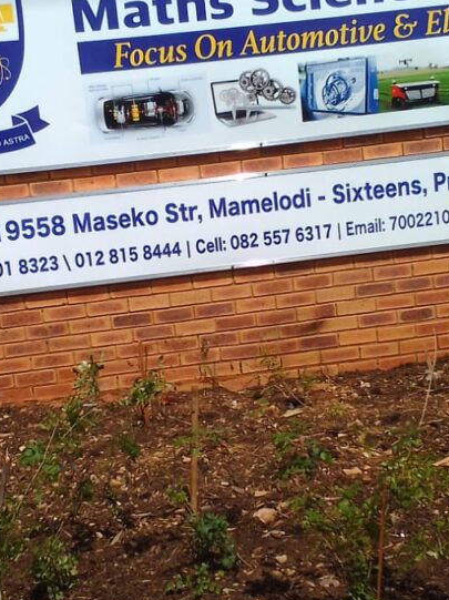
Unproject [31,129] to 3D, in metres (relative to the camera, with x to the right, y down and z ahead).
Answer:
(-1.13, -1.00, 4.87)

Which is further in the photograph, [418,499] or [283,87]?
[283,87]

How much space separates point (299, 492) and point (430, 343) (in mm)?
2159

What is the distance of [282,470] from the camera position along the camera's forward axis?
310 centimetres

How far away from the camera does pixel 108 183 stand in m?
4.95

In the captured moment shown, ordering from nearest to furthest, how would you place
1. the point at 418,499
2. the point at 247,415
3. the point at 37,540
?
the point at 418,499, the point at 37,540, the point at 247,415

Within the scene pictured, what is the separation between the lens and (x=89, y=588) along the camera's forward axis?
2980 millimetres

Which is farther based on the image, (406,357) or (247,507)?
(406,357)

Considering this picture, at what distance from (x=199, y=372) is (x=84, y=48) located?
2044 mm

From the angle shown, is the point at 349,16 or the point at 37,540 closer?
the point at 37,540

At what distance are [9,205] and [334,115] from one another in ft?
6.58

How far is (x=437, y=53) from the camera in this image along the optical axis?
16.5 ft

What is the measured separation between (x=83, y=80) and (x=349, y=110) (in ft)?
5.21

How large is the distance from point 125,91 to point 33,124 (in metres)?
0.57

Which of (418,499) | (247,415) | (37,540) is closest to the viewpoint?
(418,499)

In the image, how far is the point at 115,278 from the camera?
504cm

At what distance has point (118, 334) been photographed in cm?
510

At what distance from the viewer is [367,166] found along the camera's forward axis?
199 inches

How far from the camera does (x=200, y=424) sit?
177 inches

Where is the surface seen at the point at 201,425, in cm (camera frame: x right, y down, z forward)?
(-13, 68, 448)

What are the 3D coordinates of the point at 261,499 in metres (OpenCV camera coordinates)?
(0.16, 0.85, 3.52)

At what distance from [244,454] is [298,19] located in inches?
102

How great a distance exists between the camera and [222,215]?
5.02 meters
